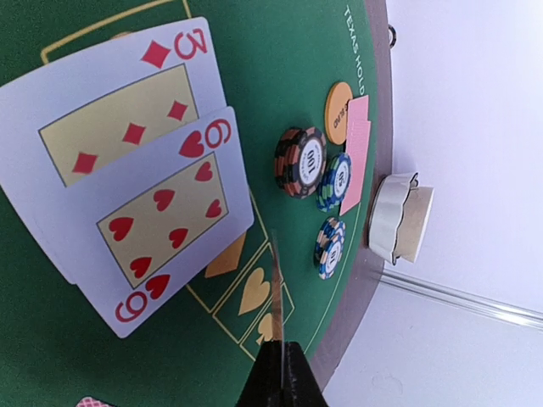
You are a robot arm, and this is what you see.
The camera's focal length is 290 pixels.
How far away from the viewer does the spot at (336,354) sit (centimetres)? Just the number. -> 44.3
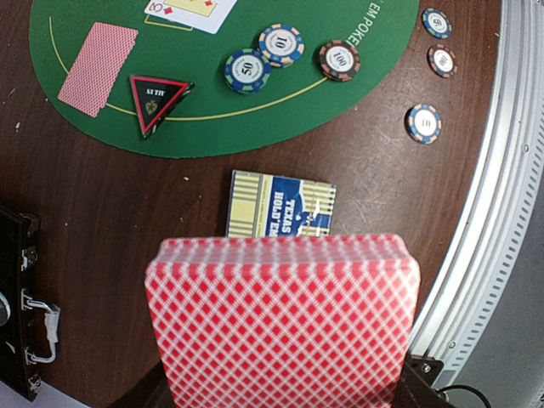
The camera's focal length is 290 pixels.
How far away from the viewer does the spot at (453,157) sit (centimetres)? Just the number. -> 27.0
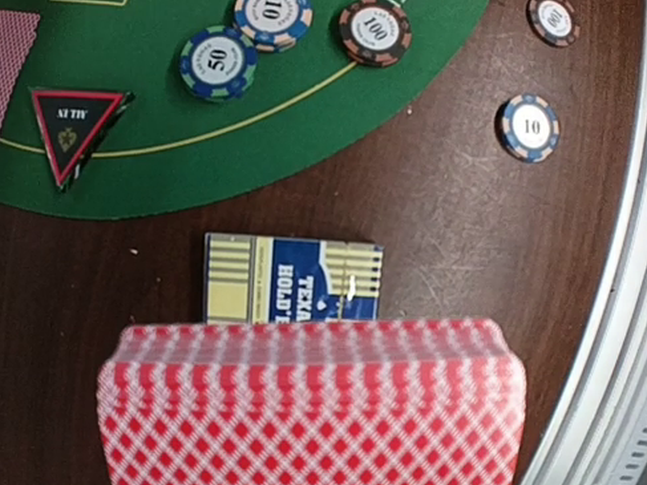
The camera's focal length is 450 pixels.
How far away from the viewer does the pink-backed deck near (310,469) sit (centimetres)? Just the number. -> 5.6
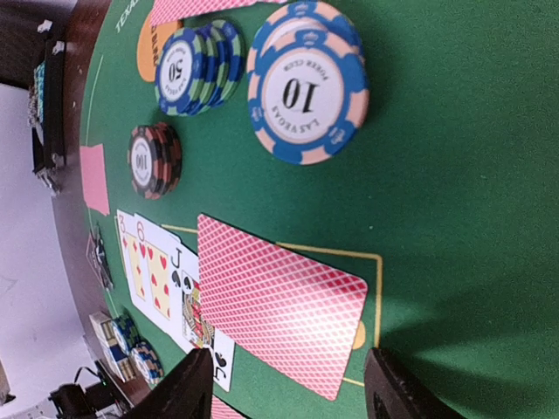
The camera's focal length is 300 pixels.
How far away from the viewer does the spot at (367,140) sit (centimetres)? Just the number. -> 8.3
